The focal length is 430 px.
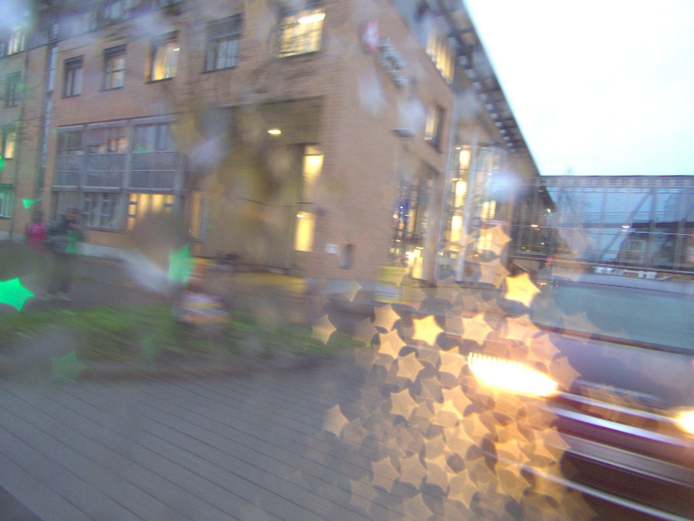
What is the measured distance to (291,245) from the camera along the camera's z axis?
69.2 feet

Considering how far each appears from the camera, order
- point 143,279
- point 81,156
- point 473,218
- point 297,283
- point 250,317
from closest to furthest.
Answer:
point 250,317 < point 143,279 < point 297,283 < point 81,156 < point 473,218

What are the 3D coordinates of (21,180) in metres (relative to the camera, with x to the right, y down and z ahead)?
(-19.47, -4.61, 25.15)

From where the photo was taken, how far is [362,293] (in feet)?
54.9

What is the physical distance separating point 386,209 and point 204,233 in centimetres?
791

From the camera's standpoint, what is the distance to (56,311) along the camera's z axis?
22.4 feet

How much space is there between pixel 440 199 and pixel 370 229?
8.55m

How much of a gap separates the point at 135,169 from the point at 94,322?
1556cm

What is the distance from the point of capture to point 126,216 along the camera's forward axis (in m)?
20.0

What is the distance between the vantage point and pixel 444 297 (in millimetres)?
18896

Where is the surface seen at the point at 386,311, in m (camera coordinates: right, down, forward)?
(1.09, 1.37, 12.02)

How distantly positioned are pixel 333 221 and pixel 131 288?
665cm

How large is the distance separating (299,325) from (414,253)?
896 inches

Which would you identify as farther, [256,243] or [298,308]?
[256,243]

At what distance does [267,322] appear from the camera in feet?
26.4

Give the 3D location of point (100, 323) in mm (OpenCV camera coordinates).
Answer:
(-3719, 910, 6345)

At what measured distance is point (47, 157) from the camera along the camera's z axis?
77.7 ft

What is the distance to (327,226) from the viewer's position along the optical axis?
1439 cm

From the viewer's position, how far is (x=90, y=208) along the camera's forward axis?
70.3 ft

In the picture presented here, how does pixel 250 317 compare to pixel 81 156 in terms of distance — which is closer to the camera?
pixel 250 317

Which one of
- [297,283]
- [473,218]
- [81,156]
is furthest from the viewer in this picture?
[473,218]

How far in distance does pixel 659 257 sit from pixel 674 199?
1712mm
